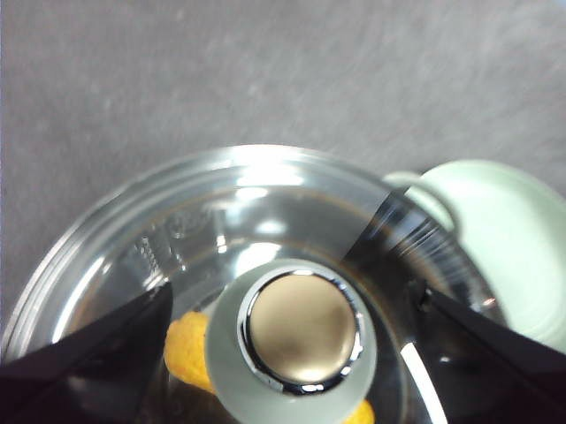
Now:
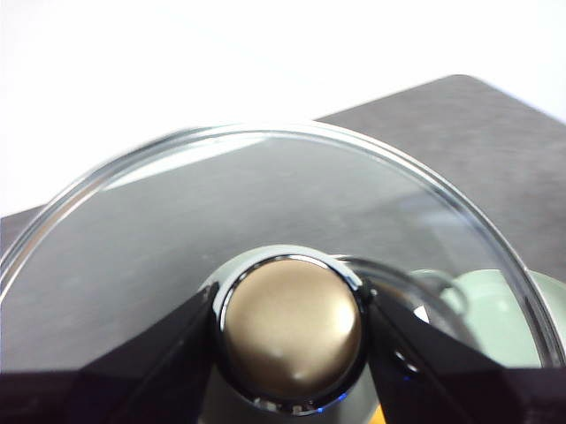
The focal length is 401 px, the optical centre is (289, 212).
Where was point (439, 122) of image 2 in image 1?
out of view
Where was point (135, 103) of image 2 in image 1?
out of view
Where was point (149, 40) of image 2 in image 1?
out of view
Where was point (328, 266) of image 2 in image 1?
moved
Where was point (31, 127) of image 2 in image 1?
out of view
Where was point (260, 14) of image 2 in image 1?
out of view
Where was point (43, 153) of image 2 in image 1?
out of view
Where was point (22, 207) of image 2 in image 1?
out of view
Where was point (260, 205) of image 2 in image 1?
[140, 60]
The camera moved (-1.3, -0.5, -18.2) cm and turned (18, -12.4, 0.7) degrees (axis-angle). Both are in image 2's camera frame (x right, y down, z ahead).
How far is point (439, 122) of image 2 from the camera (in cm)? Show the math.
Match in image 1: out of view, so can't triangulate
Depth ~ 86.3 cm
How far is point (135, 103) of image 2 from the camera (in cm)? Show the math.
Match in image 1: out of view, so can't triangulate
Depth ~ 68.6 cm
